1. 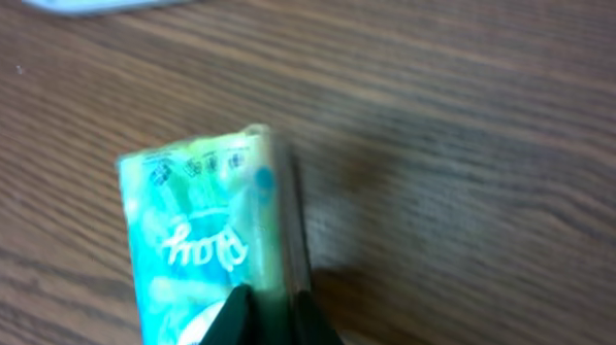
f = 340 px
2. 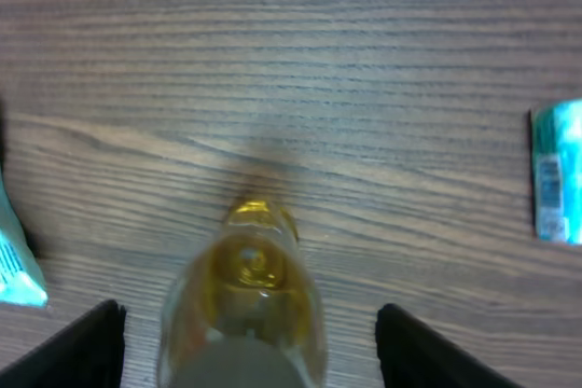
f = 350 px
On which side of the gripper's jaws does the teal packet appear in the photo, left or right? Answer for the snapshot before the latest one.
Left
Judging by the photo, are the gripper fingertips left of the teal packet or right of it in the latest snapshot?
Left
